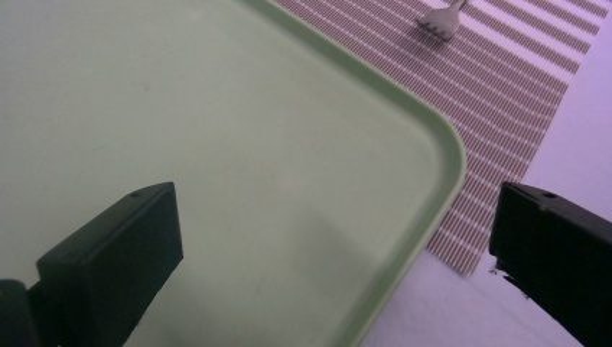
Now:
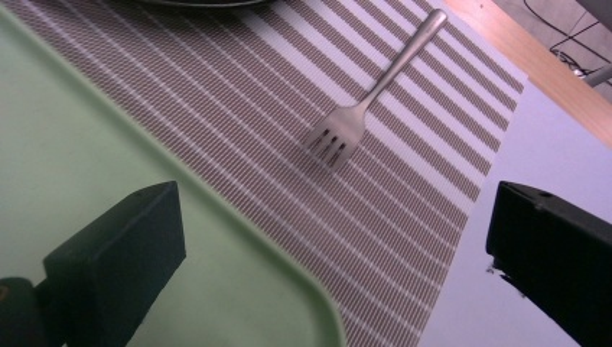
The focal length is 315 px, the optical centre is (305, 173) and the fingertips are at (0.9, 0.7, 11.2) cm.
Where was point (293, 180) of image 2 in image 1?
[405, 59]
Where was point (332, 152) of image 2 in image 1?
[433, 40]
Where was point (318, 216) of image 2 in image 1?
[428, 82]
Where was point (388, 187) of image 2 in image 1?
[486, 63]
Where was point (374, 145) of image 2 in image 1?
[469, 35]
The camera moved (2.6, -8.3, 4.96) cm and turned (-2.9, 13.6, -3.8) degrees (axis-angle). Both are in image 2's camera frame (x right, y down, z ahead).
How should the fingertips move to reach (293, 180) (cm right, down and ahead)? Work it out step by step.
Same point in image 1: (405, 59)
Lens distortion: small
Without the rotation = (405, 59) rotated by (2.9, -13.6, 3.8) degrees = (336, 51)
Parallax in y = 51 - 180 = -129 px
Pixels from centre = 51 - 173 = -122 px
Depth = (focal length * move down - pixels from centre * move ahead) / parallax = (315 * (-8.3) - (-122) * 4.96) / (-129) = (-2614.5 - (-605.12)) / (-129) = -2009.38 / (-129) = 15.6 cm
Right of the camera = (x - centre x) * depth / focal length = (293 - 305) * 15.6 / 315 = -0.6 cm
Down from the camera = (y - centre y) * depth / focal length = (180 - 173) * 15.6 / 315 = 0.3 cm
Offset = (right, down, depth) - fingertips = (-0.6, 0.3, 15.6) - (0.9, 0.7, 11.2) = (-1.5, -0.4, 4.4) cm
Between the fingers? no
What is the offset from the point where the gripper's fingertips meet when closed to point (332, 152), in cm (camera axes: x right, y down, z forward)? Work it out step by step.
Same point in image 1: (433, 40)
Lens distortion: small
Without the rotation = (433, 40) rotated by (2.9, -13.6, 3.8) degrees = (362, 37)
Parallax in y = 37 - 152 = -115 px
Pixels from centre = 37 - 173 = -136 px
Depth = (focal length * move down - pixels from centre * move ahead) / parallax = (315 * (-8.3) - (-136) * 4.96) / (-115) = (-2614.5 - (-674.56)) / (-115) = -1939.94 / (-115) = 16.9 cm
Right of the camera = (x - centre x) * depth / focal length = (332 - 305) * 16.9 / 315 = 1.4 cm
Down from the camera = (y - centre y) * depth / focal length = (152 - 173) * 16.9 / 315 = -1.1 cm
Offset = (right, down, depth) - fingertips = (1.4, -1.1, 16.9) - (0.9, 0.7, 11.2) = (0.5, -1.8, 5.7) cm
Between the fingers? no
